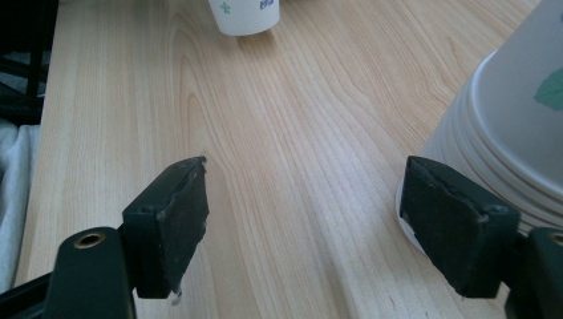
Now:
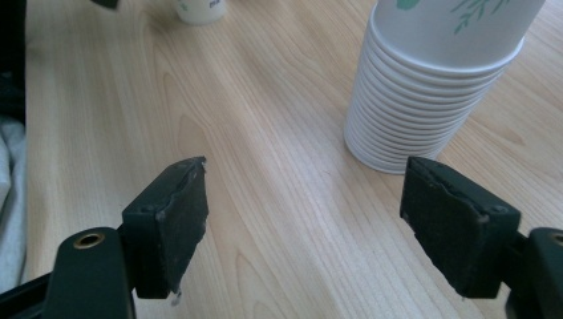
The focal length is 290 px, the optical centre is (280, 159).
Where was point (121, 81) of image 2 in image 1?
[142, 99]
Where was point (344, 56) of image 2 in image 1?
[405, 93]
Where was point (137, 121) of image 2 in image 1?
[152, 152]
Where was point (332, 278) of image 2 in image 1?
out of view
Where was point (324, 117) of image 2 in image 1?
[372, 176]
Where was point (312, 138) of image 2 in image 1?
[355, 204]
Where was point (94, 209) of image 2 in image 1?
hidden
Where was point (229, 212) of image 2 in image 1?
[242, 290]
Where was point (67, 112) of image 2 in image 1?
[80, 130]
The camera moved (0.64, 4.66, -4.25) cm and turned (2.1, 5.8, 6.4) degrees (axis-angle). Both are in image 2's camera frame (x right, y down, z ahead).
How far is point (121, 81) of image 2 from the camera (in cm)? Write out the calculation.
Same point in image 1: (142, 99)
Lens distortion: small
With the camera's turn undone = (142, 99) rotated by (-2.1, -5.8, -6.4) degrees = (99, 125)
Shift in y = 125 - 81 = 44 px
Pixels from centre = 125 - 159 = -34 px
Depth = (focal length * move down - pixels from centre * move ahead) / shift = (290 * 4.66 - (-34) * (-4.25)) / 44 = (1351.4 - 144.5) / 44 = 1206.9 / 44 = 27.4 cm
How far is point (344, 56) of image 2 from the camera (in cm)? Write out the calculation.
Same point in image 1: (405, 93)
Lens distortion: small
With the camera's turn undone = (405, 93) rotated by (-2.1, -5.8, -6.4) degrees = (364, 95)
Shift in y = 95 - 56 = 39 px
Pixels from centre = 95 - 159 = -64 px
Depth = (focal length * move down - pixels from centre * move ahead) / shift = (290 * 4.66 - (-64) * (-4.25)) / 39 = (1351.4 - 272) / 39 = 1079.4 / 39 = 27.7 cm
